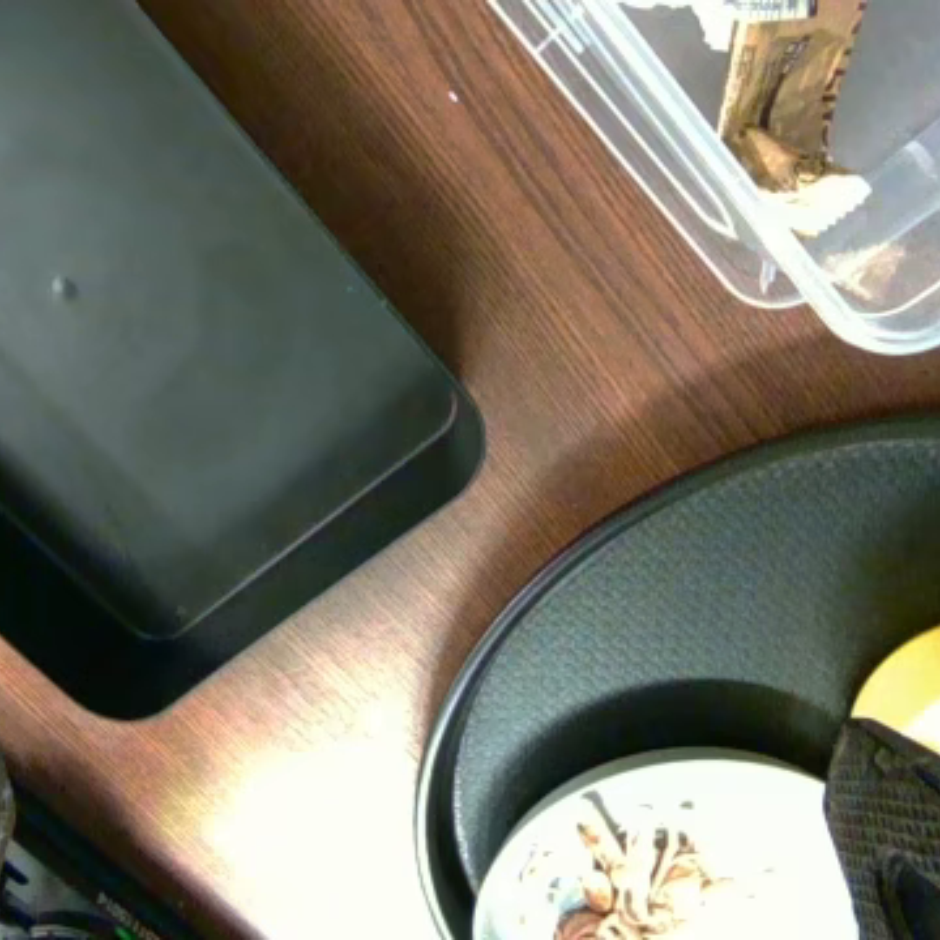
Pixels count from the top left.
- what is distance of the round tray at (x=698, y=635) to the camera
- 33.4cm
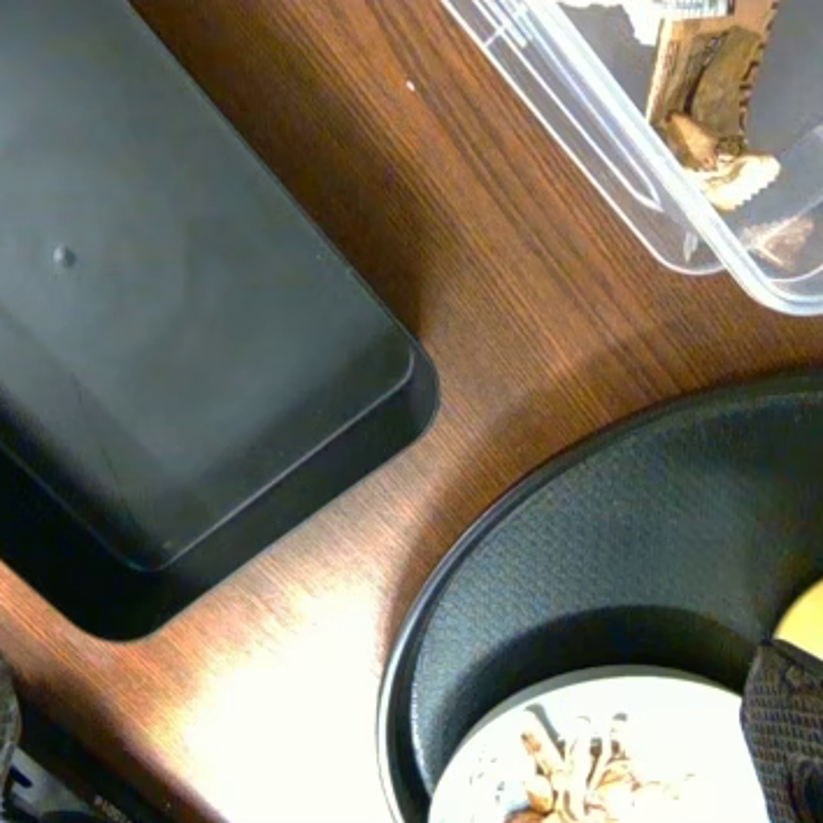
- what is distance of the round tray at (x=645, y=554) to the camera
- 33.1cm
